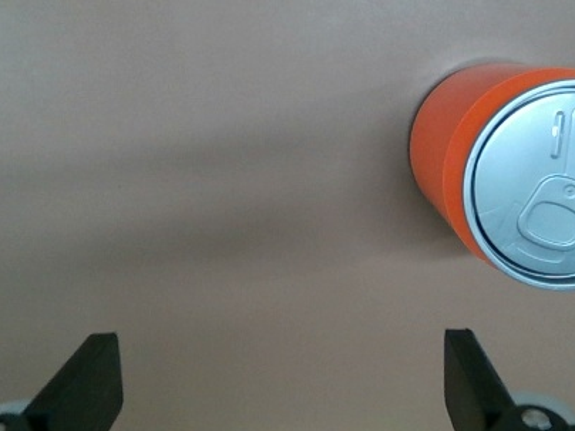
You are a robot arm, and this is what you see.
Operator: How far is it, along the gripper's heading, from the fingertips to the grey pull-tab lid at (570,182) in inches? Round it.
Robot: 10
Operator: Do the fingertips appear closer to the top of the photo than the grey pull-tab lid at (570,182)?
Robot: no
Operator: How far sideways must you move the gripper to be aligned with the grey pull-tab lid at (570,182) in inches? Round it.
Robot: 8 right
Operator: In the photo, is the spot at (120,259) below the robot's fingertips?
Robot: no
